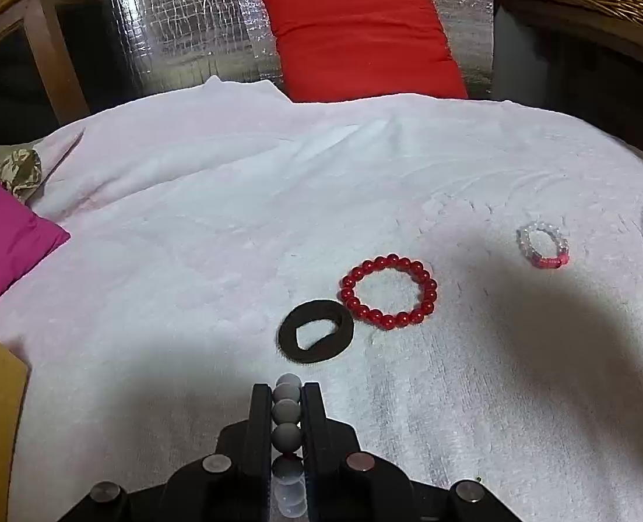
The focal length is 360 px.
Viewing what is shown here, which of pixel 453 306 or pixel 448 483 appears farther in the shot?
pixel 453 306

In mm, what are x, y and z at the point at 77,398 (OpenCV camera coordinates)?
(-160, 88, 183)

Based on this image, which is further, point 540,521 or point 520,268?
point 520,268

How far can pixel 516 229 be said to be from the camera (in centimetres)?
27.2

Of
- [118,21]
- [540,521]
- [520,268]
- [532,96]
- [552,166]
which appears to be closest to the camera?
[540,521]

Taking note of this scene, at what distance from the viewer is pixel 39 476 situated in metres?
0.138

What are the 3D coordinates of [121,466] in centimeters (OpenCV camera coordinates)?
(-10.8, 11.1, 15.0)

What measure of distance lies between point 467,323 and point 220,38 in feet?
2.944

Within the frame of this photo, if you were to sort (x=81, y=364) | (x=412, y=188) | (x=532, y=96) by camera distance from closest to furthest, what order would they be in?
(x=81, y=364), (x=412, y=188), (x=532, y=96)

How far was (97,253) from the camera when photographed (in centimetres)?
31.8

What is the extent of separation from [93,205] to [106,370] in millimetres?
325

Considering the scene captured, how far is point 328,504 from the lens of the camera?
65mm

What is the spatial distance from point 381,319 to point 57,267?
1.110ft

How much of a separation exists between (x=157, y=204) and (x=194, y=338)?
226 millimetres

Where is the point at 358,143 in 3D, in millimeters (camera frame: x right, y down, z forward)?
(48, -146, 428)

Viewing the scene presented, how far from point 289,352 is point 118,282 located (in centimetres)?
17.4

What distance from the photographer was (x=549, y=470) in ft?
0.431

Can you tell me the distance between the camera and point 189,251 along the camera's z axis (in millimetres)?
290

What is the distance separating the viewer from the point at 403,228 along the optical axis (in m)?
0.284

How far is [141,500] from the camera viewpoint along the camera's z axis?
0.201 ft

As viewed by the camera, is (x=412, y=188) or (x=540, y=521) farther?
(x=412, y=188)

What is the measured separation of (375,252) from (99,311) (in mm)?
222

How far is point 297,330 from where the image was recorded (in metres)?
0.220
